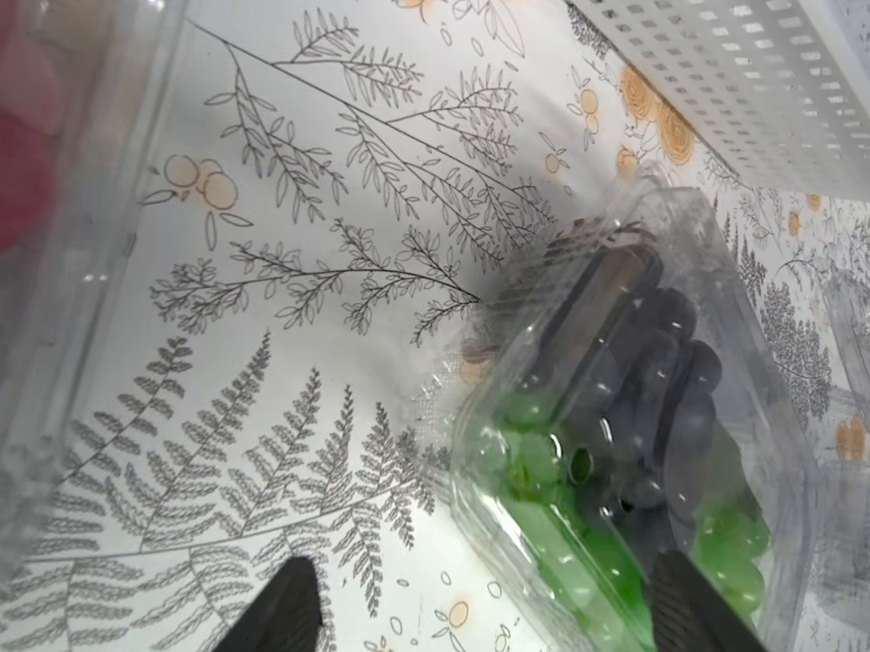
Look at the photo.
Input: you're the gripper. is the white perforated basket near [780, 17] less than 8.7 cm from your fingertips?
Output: no
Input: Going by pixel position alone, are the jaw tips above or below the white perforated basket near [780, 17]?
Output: below
